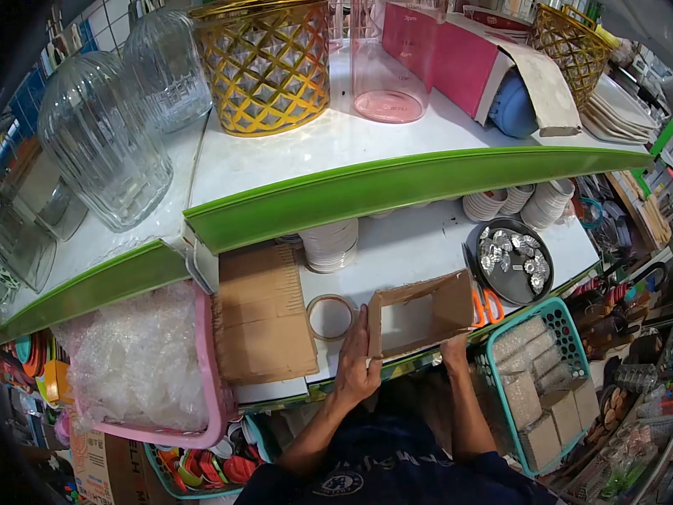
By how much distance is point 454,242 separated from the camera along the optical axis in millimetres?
523

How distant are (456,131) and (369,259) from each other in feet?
1.207

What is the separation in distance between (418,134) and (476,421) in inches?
18.07

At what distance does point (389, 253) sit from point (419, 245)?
6.7 centimetres

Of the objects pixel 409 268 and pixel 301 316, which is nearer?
pixel 301 316

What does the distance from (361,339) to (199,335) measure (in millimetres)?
227

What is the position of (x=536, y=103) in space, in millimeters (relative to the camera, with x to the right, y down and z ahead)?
(135, -104, 114)

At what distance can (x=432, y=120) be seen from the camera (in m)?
0.176

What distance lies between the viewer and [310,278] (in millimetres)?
504

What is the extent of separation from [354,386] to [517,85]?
41.3 cm

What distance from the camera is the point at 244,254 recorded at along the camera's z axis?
0.459 metres

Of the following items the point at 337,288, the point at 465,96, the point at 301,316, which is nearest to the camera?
the point at 465,96

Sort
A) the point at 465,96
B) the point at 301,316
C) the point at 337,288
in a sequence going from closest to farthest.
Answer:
the point at 465,96 < the point at 301,316 < the point at 337,288

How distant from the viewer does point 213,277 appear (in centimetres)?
16.4

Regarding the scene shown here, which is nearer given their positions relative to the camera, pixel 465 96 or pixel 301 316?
pixel 465 96

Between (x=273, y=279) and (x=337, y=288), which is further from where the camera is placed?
(x=337, y=288)

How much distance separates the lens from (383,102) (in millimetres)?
187

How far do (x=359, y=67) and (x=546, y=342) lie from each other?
801 mm

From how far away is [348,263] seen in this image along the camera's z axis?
51.3 centimetres

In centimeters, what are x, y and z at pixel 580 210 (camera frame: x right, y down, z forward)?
(118.3, -20.8, 81.9)

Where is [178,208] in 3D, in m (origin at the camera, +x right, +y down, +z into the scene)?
(-0.105, -0.028, 0.145)

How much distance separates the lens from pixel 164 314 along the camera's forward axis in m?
0.384

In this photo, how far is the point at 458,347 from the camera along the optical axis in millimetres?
360
